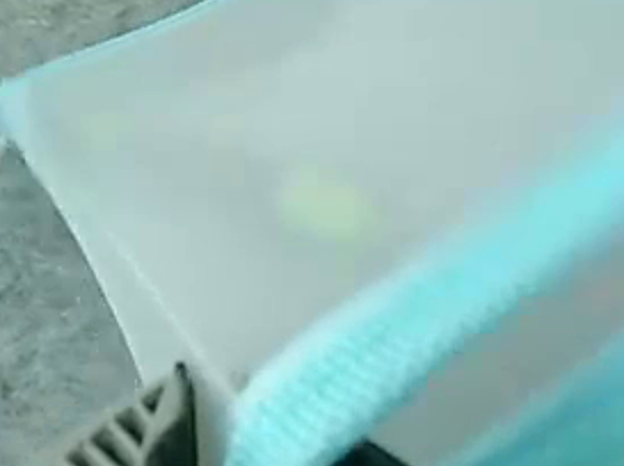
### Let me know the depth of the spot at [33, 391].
approximately 22.0 cm

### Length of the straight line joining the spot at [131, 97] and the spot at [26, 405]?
approximately 8.1 cm

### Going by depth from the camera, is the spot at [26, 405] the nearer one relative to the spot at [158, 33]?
yes

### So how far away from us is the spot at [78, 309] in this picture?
approximately 23.1 cm

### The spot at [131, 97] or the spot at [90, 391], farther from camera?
the spot at [131, 97]

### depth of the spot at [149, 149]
approximately 23.6 cm

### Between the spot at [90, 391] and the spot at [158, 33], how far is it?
approximately 11.0 cm

